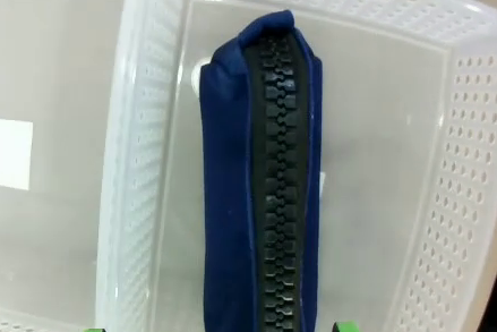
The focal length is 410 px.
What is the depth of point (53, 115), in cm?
26.9
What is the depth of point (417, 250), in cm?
27.0
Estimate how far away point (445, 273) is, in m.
0.235
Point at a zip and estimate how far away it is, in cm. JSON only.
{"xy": [277, 68], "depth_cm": 17.6}
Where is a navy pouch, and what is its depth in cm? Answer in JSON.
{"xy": [260, 85], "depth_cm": 17.5}
